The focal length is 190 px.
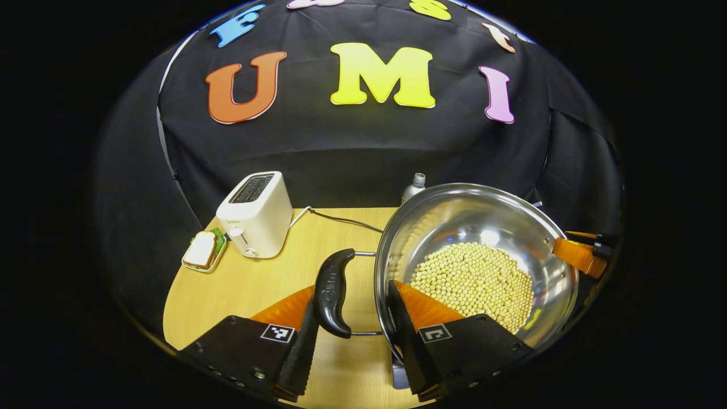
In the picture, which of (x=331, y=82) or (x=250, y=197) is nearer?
(x=250, y=197)

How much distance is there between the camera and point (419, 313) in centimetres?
8.9

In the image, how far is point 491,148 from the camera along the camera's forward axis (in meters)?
0.557

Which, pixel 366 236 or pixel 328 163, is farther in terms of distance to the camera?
pixel 328 163

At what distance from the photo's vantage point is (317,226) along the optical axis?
0.480 metres

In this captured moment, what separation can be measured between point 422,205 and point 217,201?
75.5 cm

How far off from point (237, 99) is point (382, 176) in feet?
1.945

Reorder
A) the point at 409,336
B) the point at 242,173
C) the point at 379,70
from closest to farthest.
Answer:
the point at 409,336 < the point at 379,70 < the point at 242,173

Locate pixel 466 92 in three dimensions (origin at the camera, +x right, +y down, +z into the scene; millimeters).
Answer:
(366, -464, 439)

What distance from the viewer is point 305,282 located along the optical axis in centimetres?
33.3

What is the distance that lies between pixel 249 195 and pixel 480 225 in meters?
0.441

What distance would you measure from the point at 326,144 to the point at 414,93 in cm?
34.3

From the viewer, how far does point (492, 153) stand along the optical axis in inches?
22.28

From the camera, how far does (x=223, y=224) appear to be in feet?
0.953

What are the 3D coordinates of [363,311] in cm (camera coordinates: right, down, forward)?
(0.2, 21.2, 27.9)

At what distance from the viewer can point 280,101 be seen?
1.376 ft

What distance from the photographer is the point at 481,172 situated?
0.619 meters

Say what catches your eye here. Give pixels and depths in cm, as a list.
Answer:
- wooden tabletop [250, 284]: 30.6 cm
- pot [477, 227]: 22.9 cm
